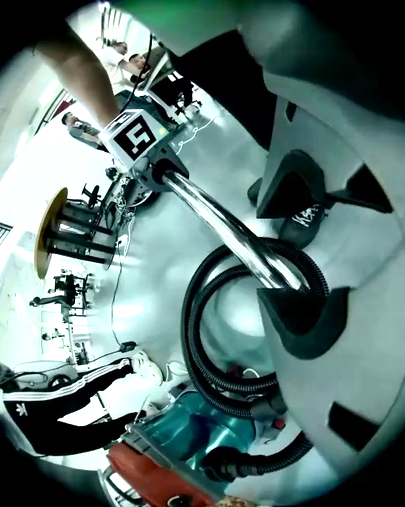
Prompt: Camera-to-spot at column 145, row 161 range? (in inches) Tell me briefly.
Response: It's 6.4 inches away.

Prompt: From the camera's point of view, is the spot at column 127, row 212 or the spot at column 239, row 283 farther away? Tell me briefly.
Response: The spot at column 127, row 212 lies farther out.

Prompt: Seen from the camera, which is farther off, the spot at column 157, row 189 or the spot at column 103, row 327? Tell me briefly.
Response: Looks like the spot at column 103, row 327.

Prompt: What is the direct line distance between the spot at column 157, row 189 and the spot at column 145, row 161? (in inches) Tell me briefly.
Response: My estimate is 3.7 inches.

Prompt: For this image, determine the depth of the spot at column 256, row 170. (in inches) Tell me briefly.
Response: It's 17.3 inches away.

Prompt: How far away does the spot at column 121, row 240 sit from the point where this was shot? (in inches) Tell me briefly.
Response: I'd say 39.8 inches.

